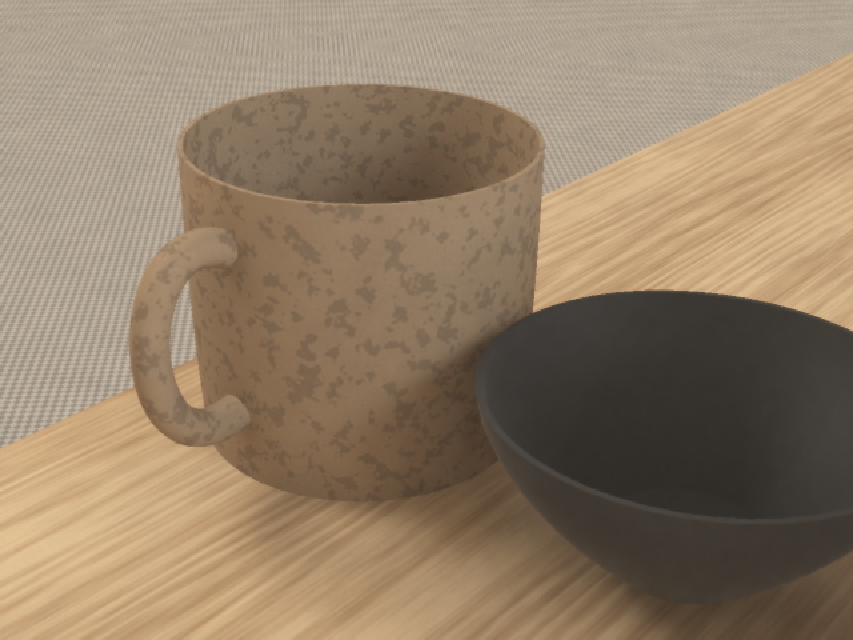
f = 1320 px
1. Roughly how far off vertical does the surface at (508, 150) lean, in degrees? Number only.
0
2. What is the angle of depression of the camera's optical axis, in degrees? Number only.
27
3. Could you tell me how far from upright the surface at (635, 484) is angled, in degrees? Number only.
47
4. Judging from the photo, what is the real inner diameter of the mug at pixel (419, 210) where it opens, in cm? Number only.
9.5
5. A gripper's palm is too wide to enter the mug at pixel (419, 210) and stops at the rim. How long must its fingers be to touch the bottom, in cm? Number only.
8.3
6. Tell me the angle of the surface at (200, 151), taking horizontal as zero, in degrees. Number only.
90
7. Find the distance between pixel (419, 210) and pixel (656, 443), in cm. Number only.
9.6
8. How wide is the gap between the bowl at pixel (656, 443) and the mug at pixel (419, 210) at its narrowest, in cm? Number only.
0.4
